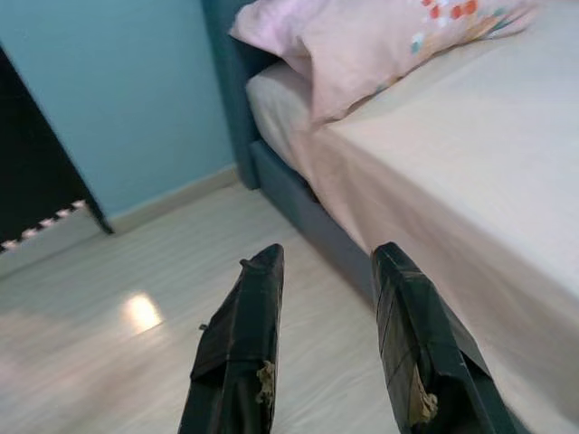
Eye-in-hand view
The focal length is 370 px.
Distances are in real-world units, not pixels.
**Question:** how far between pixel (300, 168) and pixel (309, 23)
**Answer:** about 27.9 cm

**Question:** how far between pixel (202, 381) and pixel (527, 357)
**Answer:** about 50.8 cm

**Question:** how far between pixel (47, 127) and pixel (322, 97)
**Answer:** about 62.8 cm

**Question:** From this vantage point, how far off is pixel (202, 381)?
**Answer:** about 6.5 cm

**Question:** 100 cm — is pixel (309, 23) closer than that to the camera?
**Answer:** yes

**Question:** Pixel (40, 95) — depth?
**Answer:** about 78.3 cm

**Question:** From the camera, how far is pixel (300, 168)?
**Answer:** about 78.8 cm

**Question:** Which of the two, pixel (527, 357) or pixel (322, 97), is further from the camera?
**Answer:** pixel (322, 97)

